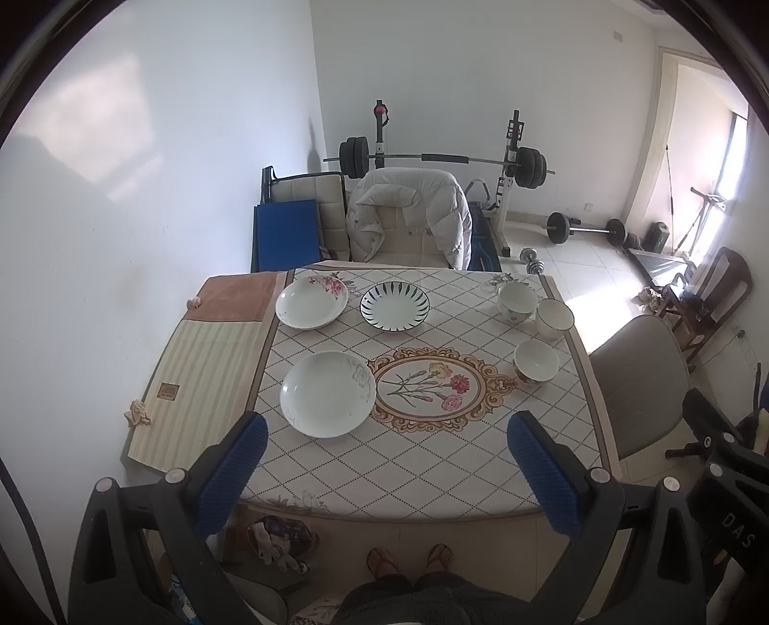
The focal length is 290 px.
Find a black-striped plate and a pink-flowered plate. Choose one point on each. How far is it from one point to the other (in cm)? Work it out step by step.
Black-striped plate: at (395, 306), depth ≈ 80.0 cm
Pink-flowered plate: at (311, 302), depth ≈ 82.2 cm
Offset across the image ≈ 24.0 cm
Depth offset = 82.2 - 80.0 = 2.2 cm
Total distance = √(offset across the image² + depth offset²) = √(24.0² + 2.2²) = 24.1 cm
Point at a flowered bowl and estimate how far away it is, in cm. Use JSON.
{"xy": [517, 301], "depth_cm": 74.6}
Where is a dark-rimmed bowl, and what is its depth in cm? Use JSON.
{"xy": [555, 318], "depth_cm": 69.3}
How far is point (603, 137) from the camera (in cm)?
167.1
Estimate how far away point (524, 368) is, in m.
0.623
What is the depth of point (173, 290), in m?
0.753
